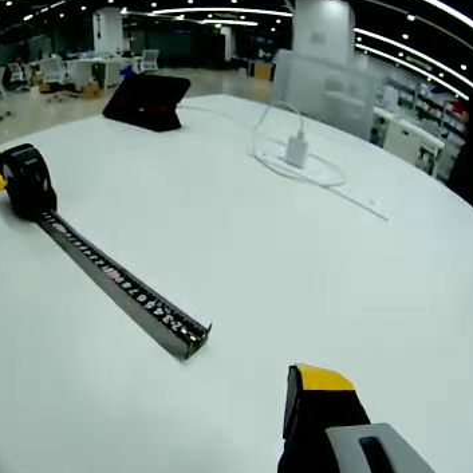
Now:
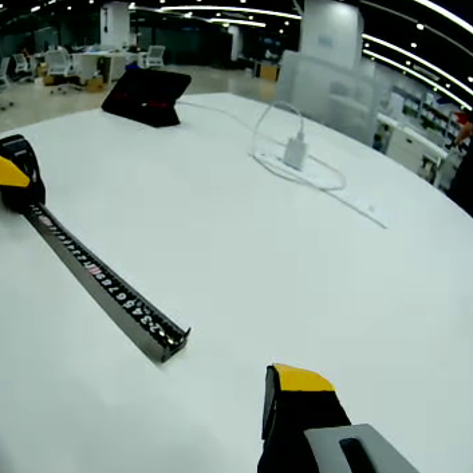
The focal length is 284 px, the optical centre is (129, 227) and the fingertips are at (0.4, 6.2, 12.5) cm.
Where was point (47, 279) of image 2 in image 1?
[63, 283]
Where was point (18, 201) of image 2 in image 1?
[29, 209]
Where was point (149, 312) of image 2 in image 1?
[170, 312]
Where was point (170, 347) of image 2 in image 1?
[194, 344]
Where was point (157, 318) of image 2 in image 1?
[178, 316]
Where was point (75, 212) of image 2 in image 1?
[88, 218]
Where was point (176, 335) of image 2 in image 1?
[198, 332]
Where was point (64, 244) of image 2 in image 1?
[81, 250]
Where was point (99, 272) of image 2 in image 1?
[118, 276]
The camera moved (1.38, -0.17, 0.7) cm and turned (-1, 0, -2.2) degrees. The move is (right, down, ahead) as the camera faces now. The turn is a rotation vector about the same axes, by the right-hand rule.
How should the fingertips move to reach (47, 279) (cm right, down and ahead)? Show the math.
In image 1: (63, 283)
Lens distortion: too large to triangulate
Depth ≈ 25.0 cm
Right of the camera ≈ -7.5 cm
Down from the camera ≈ 4.7 cm
Offset = (right, down, depth) − fingertips = (-7.5, 4.7, 25.0) − (0.4, 6.2, 12.5) = (-7.9, -1.5, 12.5) cm
If I closed now, would that point be between the fingertips? no
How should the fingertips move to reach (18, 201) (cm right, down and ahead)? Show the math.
In image 1: (29, 209)
Lens distortion: too large to triangulate
Depth ≈ 32.9 cm
Right of the camera ≈ -13.7 cm
Down from the camera ≈ -3.2 cm
Offset = (right, down, depth) − fingertips = (-13.7, -3.2, 32.9) − (0.4, 6.2, 12.5) = (-14.1, -9.4, 20.4) cm
If I closed now, would that point be between the fingertips? no
